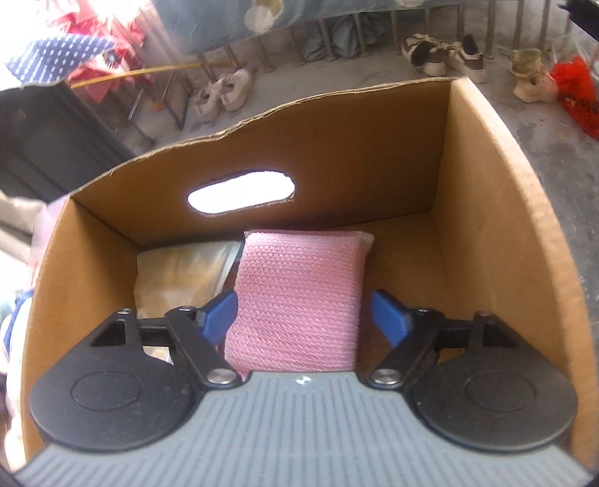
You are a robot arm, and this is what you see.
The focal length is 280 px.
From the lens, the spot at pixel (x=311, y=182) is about 7 in away.
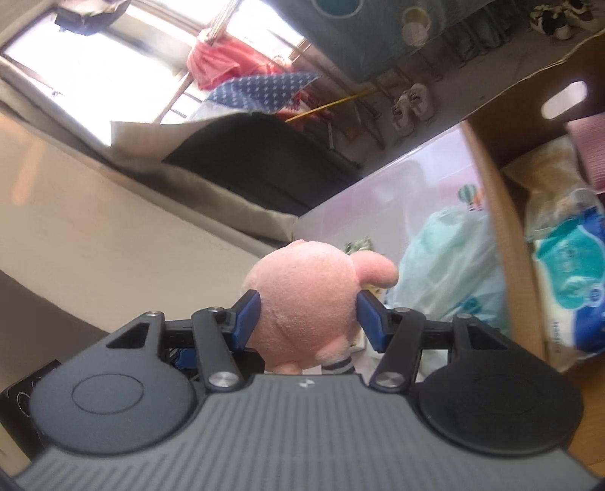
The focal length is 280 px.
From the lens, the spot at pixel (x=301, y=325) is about 5 in away.
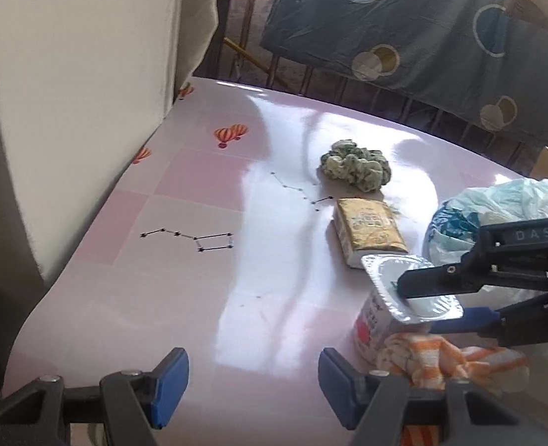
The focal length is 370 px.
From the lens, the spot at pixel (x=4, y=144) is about 7 in away.
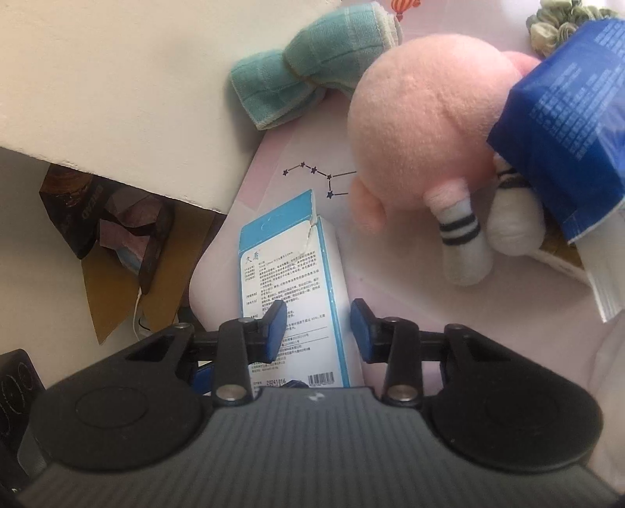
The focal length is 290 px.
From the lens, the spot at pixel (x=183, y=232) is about 17 in away.
